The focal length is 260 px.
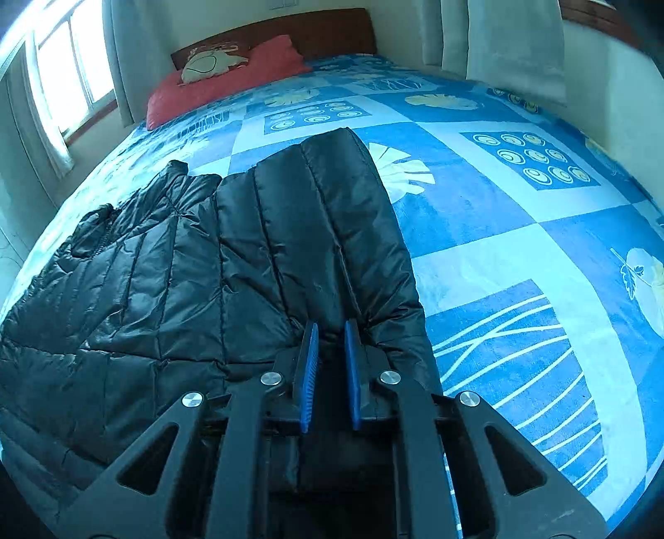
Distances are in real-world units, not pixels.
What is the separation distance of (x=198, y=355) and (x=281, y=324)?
0.045 metres

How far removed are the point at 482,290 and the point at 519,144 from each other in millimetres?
272

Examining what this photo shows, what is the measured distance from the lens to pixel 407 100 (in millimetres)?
388

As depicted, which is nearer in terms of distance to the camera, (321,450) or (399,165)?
(321,450)

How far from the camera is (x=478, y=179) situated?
0.652ft

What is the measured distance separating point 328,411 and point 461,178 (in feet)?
0.700

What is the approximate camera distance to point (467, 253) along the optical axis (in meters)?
0.148

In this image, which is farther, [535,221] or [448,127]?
[448,127]

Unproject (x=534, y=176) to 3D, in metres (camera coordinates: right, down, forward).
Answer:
(0.214, -0.097, 0.196)

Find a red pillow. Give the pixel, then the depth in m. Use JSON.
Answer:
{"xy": [233, 78], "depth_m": 0.831}

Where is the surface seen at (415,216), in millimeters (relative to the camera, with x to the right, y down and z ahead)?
(60, -37, 177)

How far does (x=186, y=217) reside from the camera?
0.601ft

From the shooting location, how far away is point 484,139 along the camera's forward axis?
0.839 feet

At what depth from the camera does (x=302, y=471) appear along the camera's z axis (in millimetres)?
78

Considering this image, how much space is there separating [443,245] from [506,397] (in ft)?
0.333

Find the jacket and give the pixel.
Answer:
(186, 270)

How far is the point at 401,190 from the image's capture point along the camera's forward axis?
0.200m

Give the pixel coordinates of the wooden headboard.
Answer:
(290, 29)

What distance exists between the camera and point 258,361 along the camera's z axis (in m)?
0.107

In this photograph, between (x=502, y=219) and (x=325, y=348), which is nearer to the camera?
(x=325, y=348)
